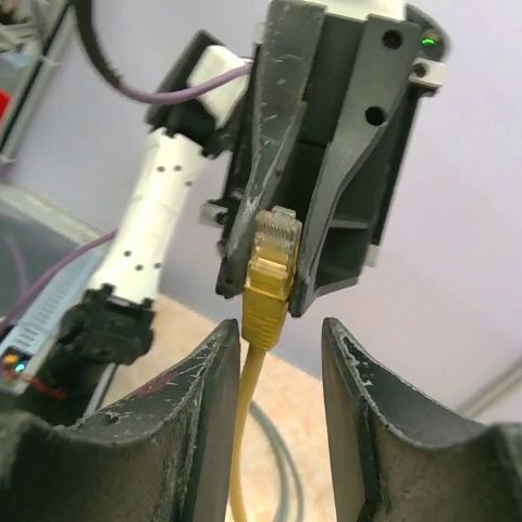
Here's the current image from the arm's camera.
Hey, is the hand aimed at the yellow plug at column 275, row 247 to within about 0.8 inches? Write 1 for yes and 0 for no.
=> 0
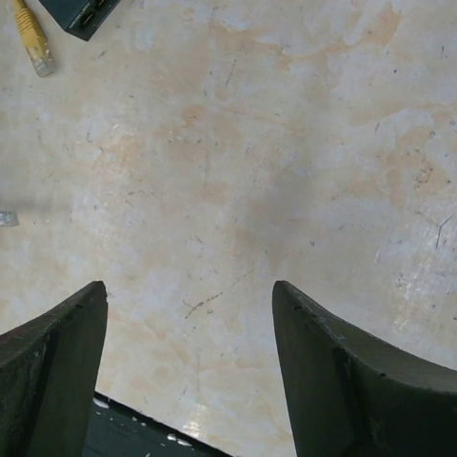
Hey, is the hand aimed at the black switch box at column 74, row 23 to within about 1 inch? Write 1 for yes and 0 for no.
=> 0
